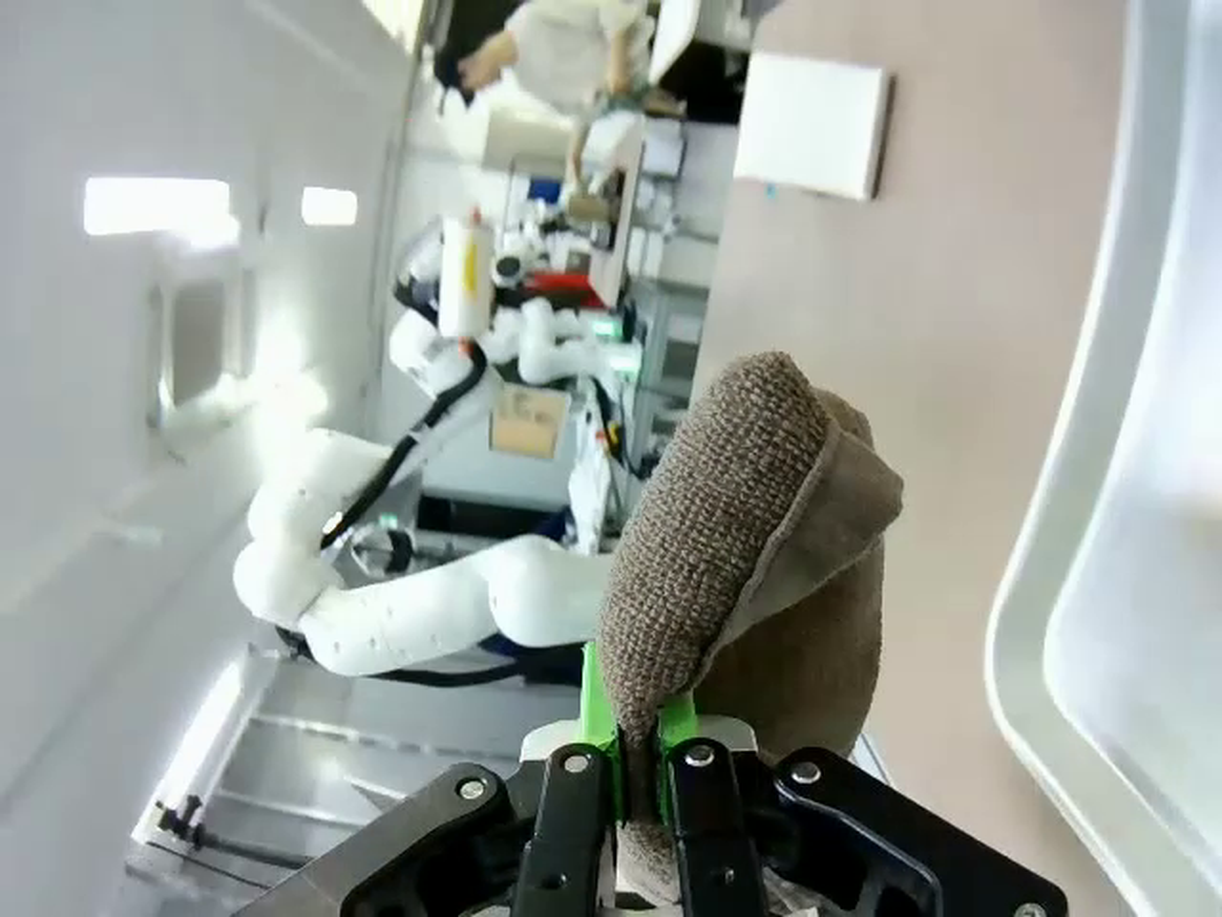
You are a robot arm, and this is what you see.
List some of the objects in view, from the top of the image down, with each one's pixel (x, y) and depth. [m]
white box: [804, 123]; 0.486 m
white plastic tray: [1104, 640]; 0.226 m

